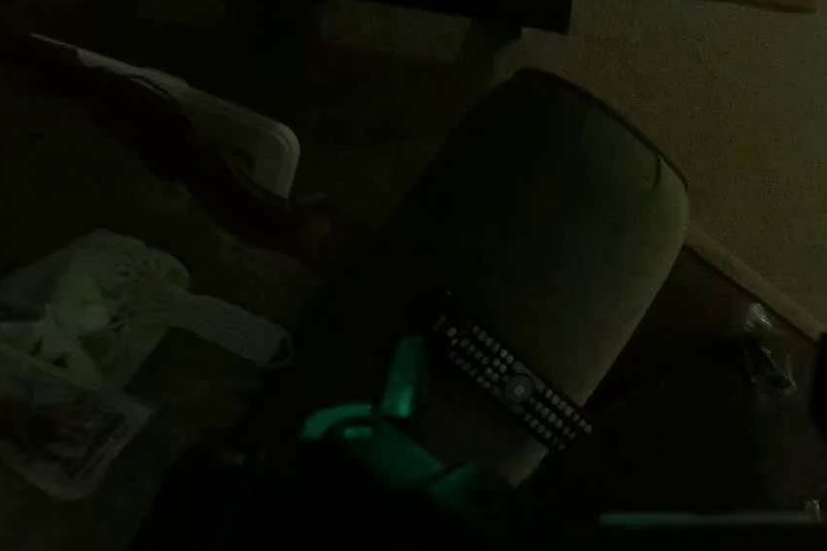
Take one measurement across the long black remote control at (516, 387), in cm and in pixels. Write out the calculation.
Real span: about 17.3 cm
Edges: (422, 307), (576, 438)
Span in pixels = sqrt((576 - 422)^2 + (438 - 307)^2) = 202 px
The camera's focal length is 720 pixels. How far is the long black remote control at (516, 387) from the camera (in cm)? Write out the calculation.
Depth = focal length * real span / span in pixels = 720 * 17.3 / 202 = 61.7 cm
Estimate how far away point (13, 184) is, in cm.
63.6
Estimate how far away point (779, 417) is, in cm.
85.3
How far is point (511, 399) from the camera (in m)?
0.61
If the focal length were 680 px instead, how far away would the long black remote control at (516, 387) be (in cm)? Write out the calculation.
Depth = focal length * real span / span in pixels = 680 * 17.3 / 202 = 58.2 cm
